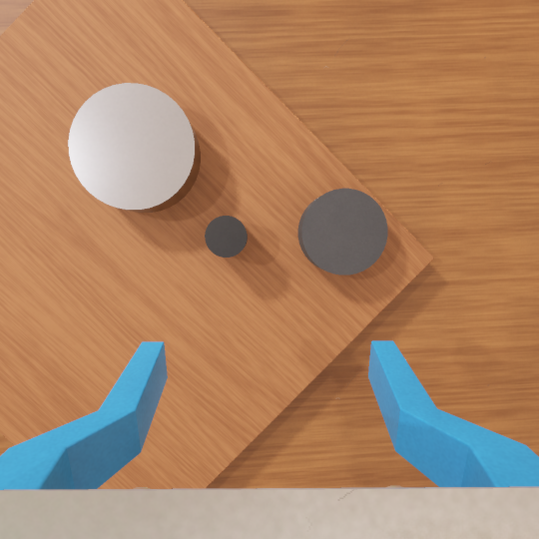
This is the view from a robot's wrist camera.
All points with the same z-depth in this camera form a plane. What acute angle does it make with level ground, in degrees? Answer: 5
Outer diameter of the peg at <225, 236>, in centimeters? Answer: 2
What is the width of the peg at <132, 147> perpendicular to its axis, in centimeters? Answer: 5
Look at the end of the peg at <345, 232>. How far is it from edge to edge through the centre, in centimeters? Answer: 4
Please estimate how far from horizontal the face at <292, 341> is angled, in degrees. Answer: 0
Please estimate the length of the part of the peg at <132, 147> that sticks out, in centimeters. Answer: 2
